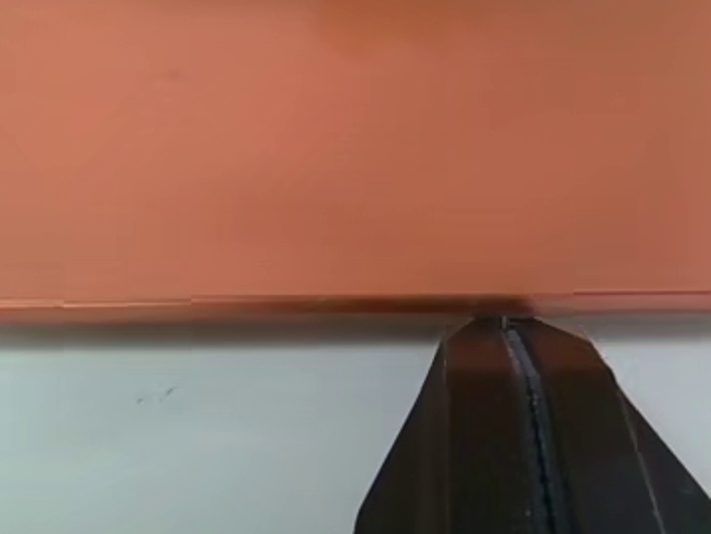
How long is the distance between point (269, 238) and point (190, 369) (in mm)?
21

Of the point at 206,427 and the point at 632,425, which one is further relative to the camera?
the point at 206,427

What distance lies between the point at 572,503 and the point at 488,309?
34mm

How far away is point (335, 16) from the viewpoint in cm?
7.9

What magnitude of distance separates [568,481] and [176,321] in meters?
0.05

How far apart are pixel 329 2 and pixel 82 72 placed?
0.02 meters

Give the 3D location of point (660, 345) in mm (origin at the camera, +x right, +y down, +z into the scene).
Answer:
(40, 10, 99)

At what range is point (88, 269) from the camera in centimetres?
8.2

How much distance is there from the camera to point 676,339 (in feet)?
0.33

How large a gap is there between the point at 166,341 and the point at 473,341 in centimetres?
3.5

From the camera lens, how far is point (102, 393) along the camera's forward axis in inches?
3.76

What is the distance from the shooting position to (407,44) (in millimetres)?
80

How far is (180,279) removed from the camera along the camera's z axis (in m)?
0.08

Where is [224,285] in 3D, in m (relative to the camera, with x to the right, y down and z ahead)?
(-0.014, 0.002, 0.084)

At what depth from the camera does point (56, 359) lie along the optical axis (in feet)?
0.31

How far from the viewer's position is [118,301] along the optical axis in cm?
8.3

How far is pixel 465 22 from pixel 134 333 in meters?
0.05

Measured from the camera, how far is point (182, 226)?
8.2 centimetres

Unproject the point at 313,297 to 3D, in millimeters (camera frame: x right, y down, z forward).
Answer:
(-4, 3, 86)
